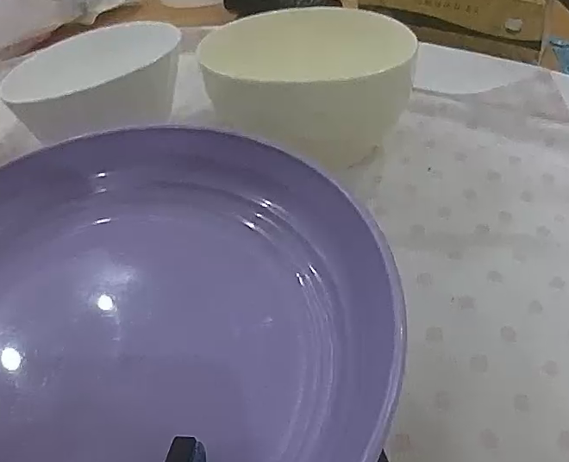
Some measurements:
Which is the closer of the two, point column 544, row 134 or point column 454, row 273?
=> Point column 454, row 273
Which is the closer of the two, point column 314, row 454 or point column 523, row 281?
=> Point column 314, row 454
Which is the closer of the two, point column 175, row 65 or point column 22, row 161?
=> Point column 22, row 161
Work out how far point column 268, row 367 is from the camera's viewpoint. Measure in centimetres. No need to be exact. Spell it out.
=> Fourteen centimetres
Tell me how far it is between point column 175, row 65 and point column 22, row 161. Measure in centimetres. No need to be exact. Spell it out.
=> Fourteen centimetres
